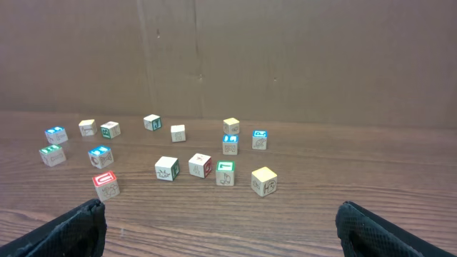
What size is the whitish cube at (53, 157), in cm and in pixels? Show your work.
True size ≈ 3.9 cm
Edge pixels: (49, 146), (56, 164)
Apparent size = √((56 - 49)² + (164 - 146)²) = 19 px
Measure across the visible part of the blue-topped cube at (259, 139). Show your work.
True size ≈ 4.0 cm
Edge pixels: (259, 149), (260, 131)
Apparent size = √((260 - 259)² + (149 - 131)²) = 18 px
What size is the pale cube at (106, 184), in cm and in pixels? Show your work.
True size ≈ 3.9 cm
Edge pixels: (102, 174), (111, 197)
Apparent size = √((111 - 102)² + (197 - 174)²) = 25 px
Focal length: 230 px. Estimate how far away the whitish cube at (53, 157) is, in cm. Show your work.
Distance = focal length × true size / apparent size = 230 × 3.9 / 19 = 47.2 cm
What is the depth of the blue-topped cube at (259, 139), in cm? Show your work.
Distance = focal length × true size / apparent size = 230 × 4.0 / 18 = 51.1 cm
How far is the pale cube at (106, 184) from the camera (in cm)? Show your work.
Distance = focal length × true size / apparent size = 230 × 3.9 / 25 = 35.9 cm
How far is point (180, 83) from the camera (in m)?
0.62
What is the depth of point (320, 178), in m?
0.40
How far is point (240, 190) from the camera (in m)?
0.38
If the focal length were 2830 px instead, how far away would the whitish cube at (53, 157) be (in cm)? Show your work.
Distance = focal length × true size / apparent size = 2830 × 3.9 / 19 = 580.9 cm
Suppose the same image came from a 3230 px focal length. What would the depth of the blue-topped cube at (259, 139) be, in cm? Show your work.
Distance = focal length × true size / apparent size = 3230 × 4.0 / 18 = 717.8 cm
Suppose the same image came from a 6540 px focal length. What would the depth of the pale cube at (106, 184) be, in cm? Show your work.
Distance = focal length × true size / apparent size = 6540 × 3.9 / 25 = 1020.2 cm
